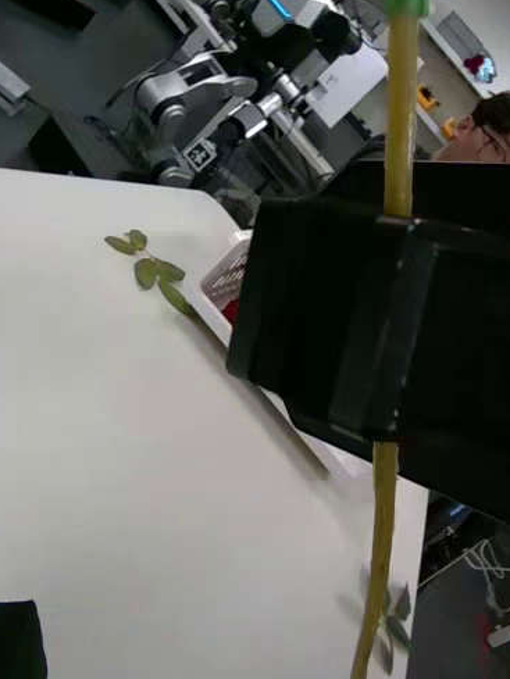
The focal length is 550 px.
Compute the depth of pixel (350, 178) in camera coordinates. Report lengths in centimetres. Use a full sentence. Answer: The camera is separated from pixel (350, 178) by 11.7 cm.
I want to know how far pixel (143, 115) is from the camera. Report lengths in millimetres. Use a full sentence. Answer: Along the camera's viewing axis, pixel (143, 115) is 2050 mm out.
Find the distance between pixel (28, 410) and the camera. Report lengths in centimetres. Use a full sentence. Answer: The z-distance from the camera to pixel (28, 410) is 44.1 cm.
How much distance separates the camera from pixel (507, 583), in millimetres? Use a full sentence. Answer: Pixel (507, 583) lies at roughly 2836 mm from the camera.
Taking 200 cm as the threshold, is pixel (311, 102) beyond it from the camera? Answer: yes
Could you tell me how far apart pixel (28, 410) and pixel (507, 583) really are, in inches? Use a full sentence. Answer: As the crow flies, pixel (28, 410) to pixel (507, 583) is 122.7 in.
